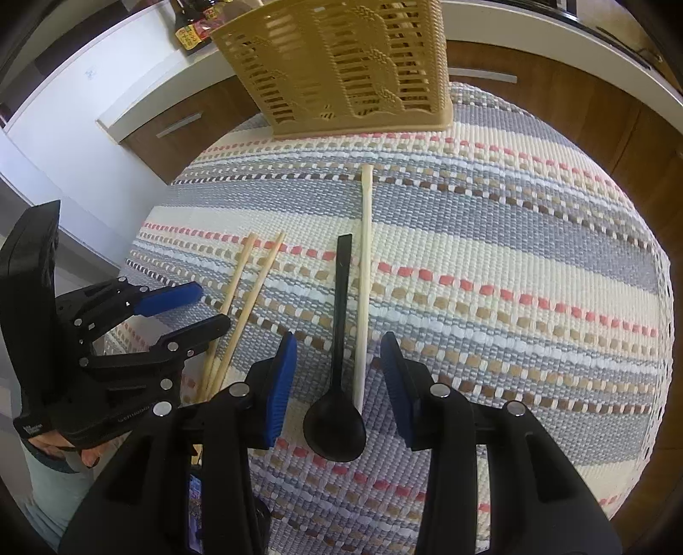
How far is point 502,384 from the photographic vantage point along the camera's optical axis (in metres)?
0.114

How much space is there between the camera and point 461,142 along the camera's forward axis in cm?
17.9

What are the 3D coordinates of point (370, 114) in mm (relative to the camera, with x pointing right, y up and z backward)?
(26, 141, -194)

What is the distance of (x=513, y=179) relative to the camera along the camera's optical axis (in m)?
0.154

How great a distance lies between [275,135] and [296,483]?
308 millimetres

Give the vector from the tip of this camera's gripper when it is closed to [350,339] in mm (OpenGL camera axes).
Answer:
(5, 1, -21)

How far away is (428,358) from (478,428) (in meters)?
0.070

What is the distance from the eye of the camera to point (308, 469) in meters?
0.125

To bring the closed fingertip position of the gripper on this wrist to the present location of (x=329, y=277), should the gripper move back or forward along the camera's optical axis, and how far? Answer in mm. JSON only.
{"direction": "forward", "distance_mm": 39}

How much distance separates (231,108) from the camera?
337 millimetres

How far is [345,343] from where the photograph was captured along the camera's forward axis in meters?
0.150

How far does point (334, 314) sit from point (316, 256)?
0.043m

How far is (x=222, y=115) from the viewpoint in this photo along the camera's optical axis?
1.142 feet

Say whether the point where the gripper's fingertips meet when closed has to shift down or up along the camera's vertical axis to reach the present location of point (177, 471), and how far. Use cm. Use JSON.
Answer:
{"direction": "down", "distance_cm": 1.7}

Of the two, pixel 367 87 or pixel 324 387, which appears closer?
pixel 324 387

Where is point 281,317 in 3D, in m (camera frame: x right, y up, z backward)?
(-0.039, -0.026, -0.168)

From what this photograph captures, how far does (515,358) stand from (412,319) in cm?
6.6

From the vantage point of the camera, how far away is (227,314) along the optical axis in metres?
0.182

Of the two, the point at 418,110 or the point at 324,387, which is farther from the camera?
the point at 418,110

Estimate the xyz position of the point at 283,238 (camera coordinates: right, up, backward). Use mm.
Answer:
(-42, 29, -189)

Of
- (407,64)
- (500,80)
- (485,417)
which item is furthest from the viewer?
(500,80)

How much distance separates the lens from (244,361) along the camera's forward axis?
164mm

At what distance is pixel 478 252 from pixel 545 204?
0.072m

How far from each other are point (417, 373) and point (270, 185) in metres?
0.202

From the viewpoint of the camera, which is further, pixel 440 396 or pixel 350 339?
pixel 350 339

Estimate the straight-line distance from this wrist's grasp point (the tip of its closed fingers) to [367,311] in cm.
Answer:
3.0

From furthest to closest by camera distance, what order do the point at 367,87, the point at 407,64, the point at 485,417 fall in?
1. the point at 367,87
2. the point at 407,64
3. the point at 485,417
